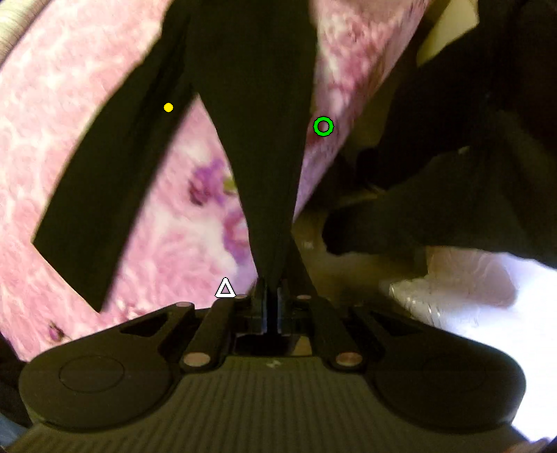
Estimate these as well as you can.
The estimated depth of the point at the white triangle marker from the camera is 313 millimetres.
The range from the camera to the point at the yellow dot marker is 313 millimetres.
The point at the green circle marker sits 341 millimetres from the camera.
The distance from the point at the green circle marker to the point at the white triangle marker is 250 millimetres.
